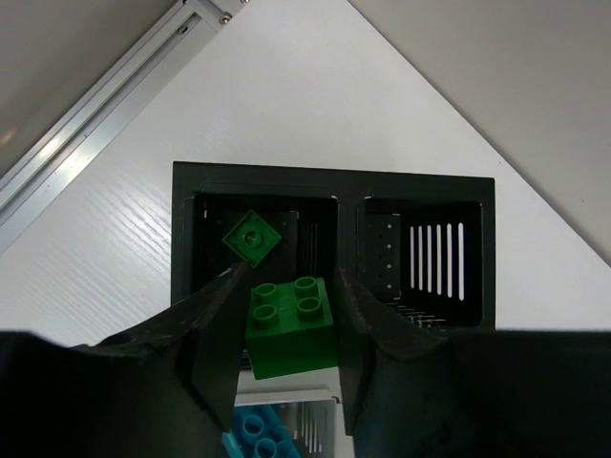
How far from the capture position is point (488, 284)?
225 mm

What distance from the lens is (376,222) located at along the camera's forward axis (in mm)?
323

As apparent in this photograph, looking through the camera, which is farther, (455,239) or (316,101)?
(316,101)

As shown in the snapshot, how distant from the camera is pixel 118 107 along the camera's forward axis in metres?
0.319

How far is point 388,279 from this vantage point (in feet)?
1.063

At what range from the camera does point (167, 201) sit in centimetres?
30.9

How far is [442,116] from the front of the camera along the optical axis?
36.9 centimetres

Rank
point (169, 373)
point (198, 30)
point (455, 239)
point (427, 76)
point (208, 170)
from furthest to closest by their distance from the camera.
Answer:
point (427, 76) > point (198, 30) > point (455, 239) > point (208, 170) > point (169, 373)

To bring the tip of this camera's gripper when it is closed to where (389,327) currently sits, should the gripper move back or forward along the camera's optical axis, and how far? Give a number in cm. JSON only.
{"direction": "back", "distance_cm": 6.5}

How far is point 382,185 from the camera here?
8.31 inches

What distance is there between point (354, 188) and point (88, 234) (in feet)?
0.721

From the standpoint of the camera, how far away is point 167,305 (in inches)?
12.09

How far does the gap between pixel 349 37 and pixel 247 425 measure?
333 millimetres

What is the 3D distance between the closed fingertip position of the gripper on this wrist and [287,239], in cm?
15.7

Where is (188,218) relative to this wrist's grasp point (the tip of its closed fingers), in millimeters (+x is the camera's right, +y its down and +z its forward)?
(-53, -23, 39)

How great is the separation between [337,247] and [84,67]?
0.265 meters

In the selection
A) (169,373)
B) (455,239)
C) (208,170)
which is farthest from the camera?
(455,239)

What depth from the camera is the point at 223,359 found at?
0.329ft

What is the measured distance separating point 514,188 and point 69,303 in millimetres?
424

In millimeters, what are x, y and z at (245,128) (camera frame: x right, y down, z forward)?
(-52, -90, 326)

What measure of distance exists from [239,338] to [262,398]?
8.8 centimetres

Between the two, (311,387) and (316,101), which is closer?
(311,387)

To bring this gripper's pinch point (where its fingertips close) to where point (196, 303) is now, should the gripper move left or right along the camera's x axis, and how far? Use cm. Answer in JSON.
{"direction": "left", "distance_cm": 2.4}

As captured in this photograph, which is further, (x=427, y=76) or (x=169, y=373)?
(x=427, y=76)

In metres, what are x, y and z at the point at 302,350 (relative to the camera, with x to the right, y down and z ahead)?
(-0.001, 0.040, 0.128)

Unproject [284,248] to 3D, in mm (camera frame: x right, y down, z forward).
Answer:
(-17, 13, 306)

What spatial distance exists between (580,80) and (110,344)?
13.33 inches
